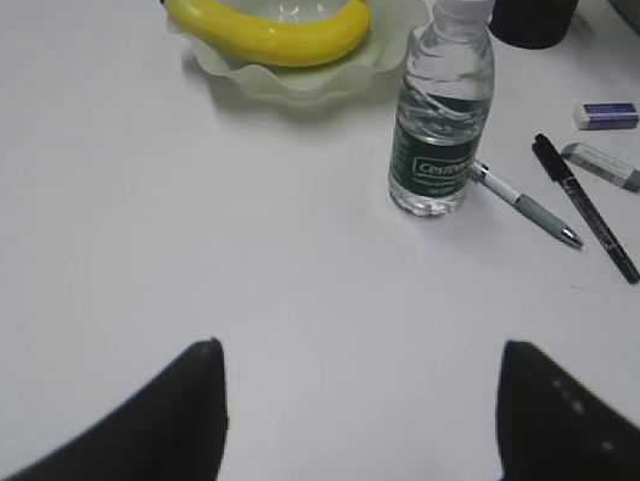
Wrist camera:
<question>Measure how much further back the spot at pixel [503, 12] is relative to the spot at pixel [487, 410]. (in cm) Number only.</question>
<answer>18.8</answer>
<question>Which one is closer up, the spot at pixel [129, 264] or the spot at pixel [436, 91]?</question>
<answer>spot at pixel [436, 91]</answer>
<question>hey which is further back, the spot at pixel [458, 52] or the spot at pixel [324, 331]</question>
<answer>spot at pixel [324, 331]</answer>
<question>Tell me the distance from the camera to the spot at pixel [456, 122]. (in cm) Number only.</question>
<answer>36.0</answer>
